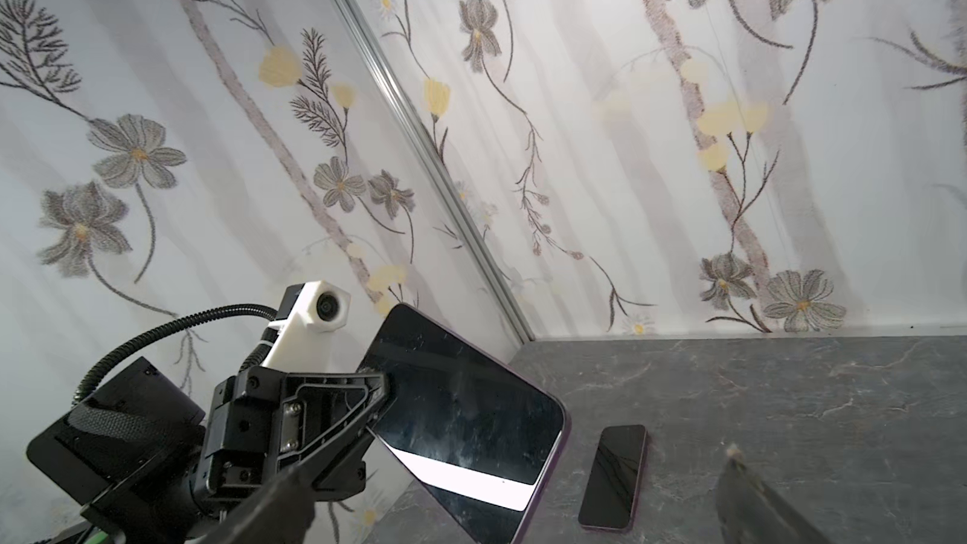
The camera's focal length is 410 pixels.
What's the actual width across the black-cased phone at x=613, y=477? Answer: 2.6 inches
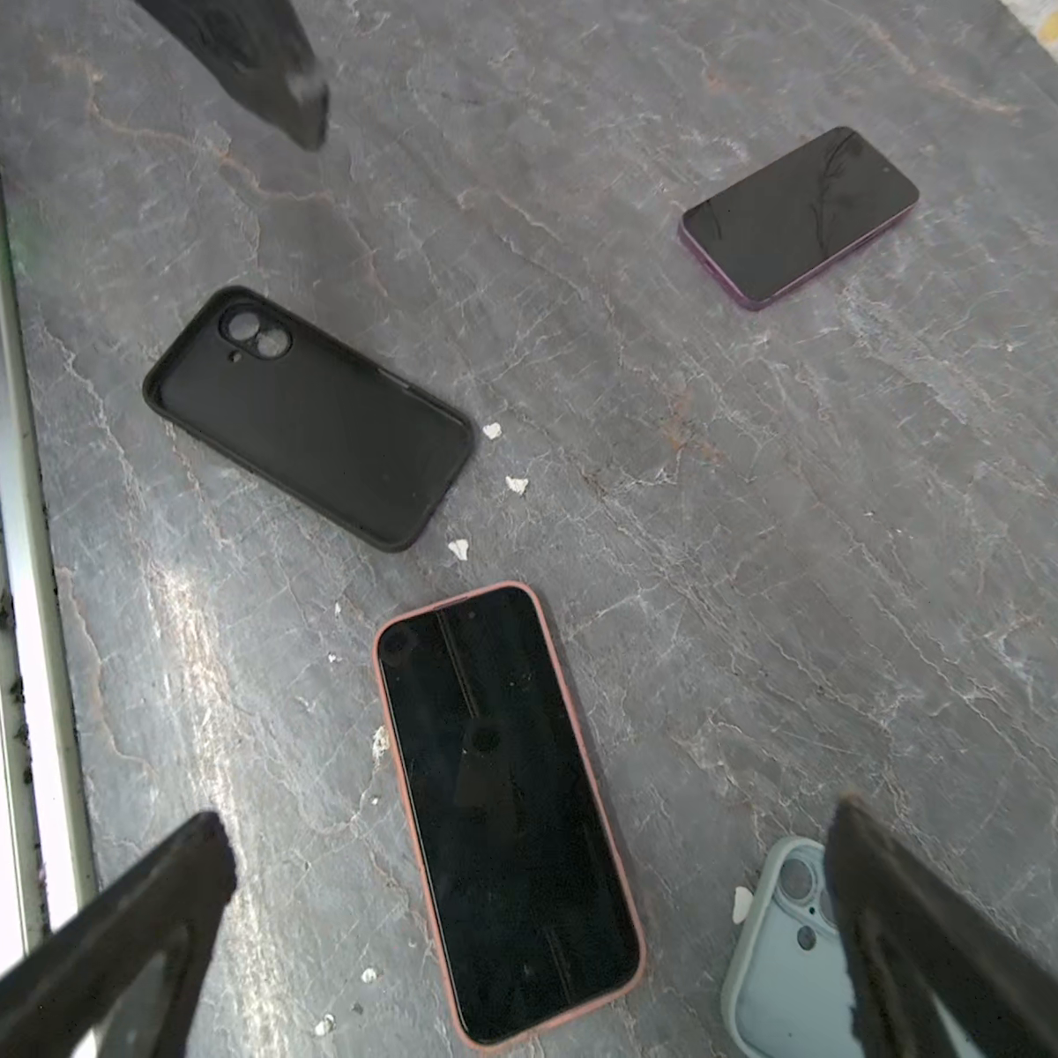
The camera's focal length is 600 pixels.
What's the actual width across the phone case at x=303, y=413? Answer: 3.0 inches
